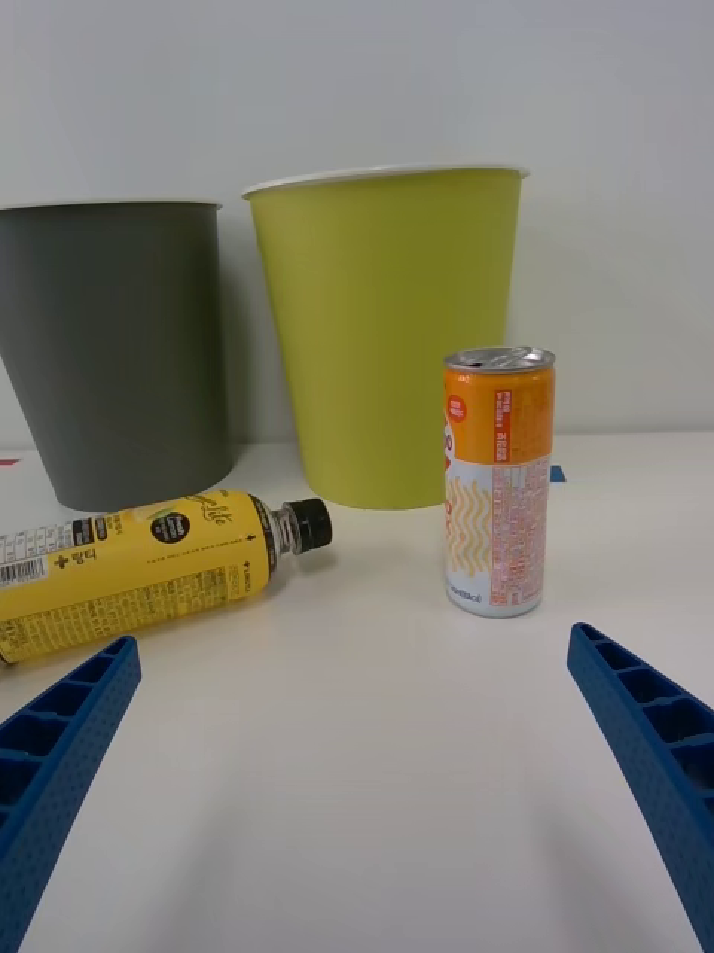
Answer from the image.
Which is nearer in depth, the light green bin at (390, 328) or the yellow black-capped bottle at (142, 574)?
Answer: The yellow black-capped bottle is nearer.
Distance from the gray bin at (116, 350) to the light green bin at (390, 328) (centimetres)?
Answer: Close to 20.5cm.
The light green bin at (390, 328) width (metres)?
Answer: I'd put it at 0.169m.
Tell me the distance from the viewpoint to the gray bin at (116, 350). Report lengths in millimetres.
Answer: I'd estimate 433mm.
